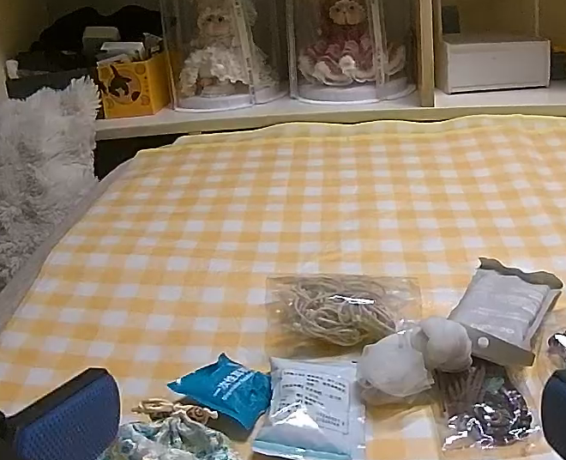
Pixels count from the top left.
[INFO] the white sachet seen at [313, 411] range from camera: 0.392 m.
[INFO] proximity winner the spot at [96, 202] vs the spot at [330, 261]: The spot at [330, 261].
[INFO] which nearer the spot at [261, 75] or the spot at [465, 235]: The spot at [465, 235].
[INFO] depth margin the spot at [468, 267] over the spot at [376, 453]: 0.183 m.
